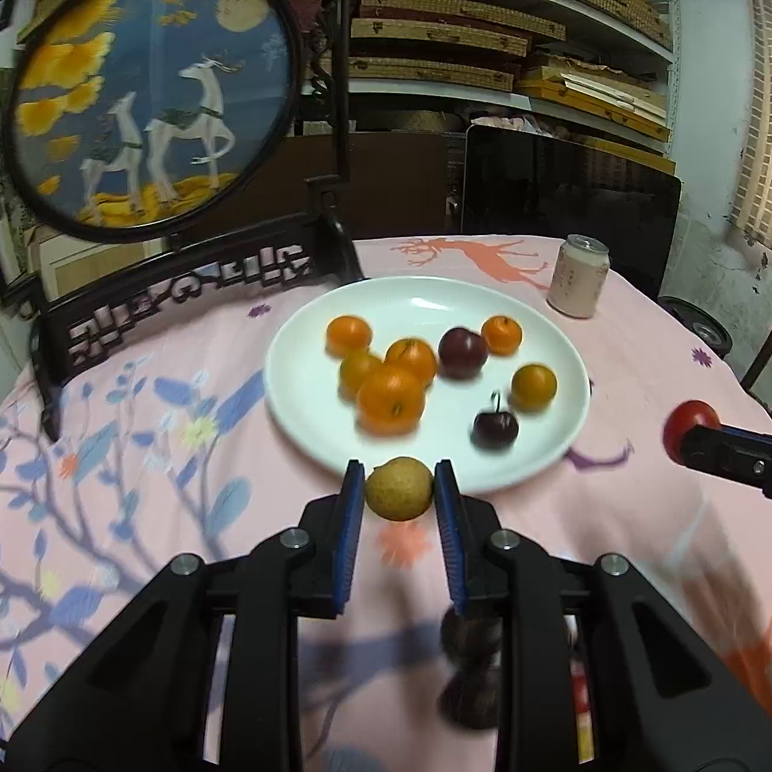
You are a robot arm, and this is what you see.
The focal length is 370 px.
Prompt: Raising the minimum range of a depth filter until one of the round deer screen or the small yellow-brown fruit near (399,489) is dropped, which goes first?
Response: the small yellow-brown fruit

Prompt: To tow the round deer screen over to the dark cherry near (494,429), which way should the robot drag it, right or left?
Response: right

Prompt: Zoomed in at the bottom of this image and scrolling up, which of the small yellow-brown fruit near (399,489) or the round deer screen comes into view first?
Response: the small yellow-brown fruit

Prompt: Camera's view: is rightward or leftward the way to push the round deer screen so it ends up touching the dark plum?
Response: rightward

